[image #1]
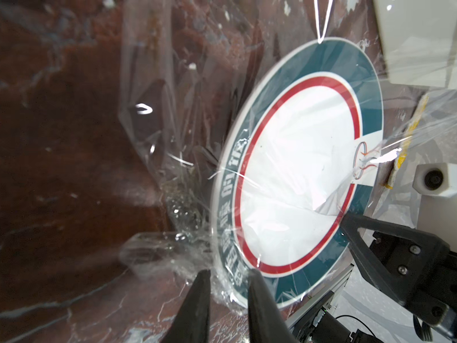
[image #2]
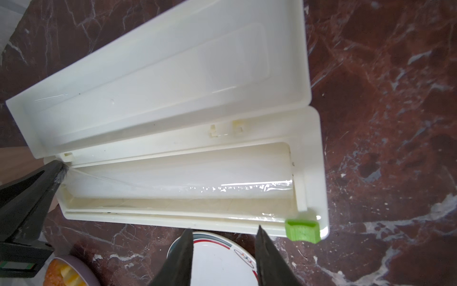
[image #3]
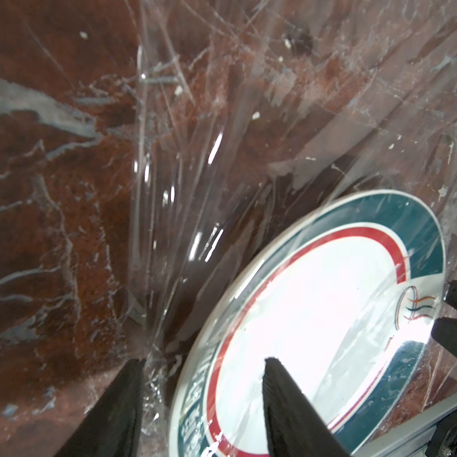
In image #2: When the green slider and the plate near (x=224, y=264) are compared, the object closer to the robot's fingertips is the green slider.
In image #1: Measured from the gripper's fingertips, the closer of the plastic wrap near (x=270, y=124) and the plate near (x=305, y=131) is the plastic wrap.
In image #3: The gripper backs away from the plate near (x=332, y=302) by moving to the left.
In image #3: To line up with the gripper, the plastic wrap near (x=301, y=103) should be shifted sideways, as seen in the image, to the left.
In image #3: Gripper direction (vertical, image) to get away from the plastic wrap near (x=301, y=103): down.
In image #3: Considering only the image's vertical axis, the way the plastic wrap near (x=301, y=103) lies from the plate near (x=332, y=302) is up.
